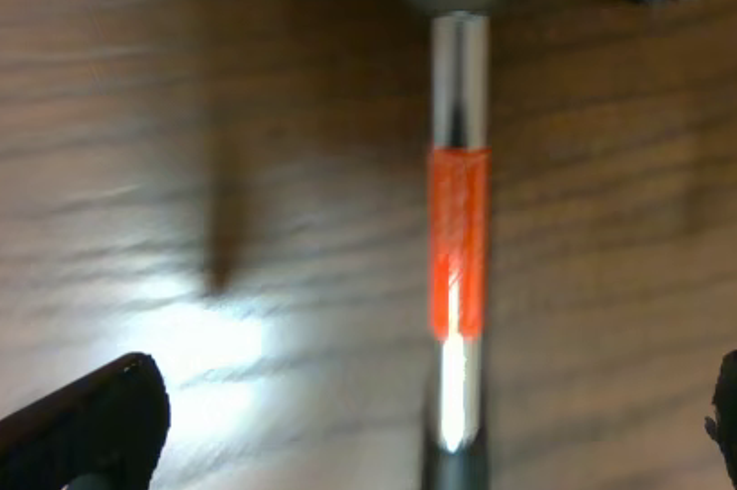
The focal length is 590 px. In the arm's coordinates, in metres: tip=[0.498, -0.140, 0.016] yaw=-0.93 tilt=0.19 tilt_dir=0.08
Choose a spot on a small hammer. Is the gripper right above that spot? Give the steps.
Small hammer: at (462, 154)
Going straight down, the gripper lands at: (416, 330)
Error right in the image ≈ 0.007 m
Error up in the image ≈ 0.037 m
Image right, in the arm's axes = (cos(yaw), sin(yaw)) = (cos(-0.93), sin(-0.93)) = (0.598, -0.802)
Image up, in the arm's axes = (-sin(yaw), cos(yaw)) = (0.802, 0.598)
Move = error right × image right + error up × image up = 0.007 × (0.598, -0.802) + 0.037 × (0.802, 0.598) = (0.034, 0.017) m
New position = tip + move = (0.498, -0.140) + (0.034, 0.017) = (0.532, -0.123) m
Length of the move = √(0.034² + 0.017²) = 0.038 m
Lined up (within 0.02 m)? 0.038 ≥ 0.02, so no
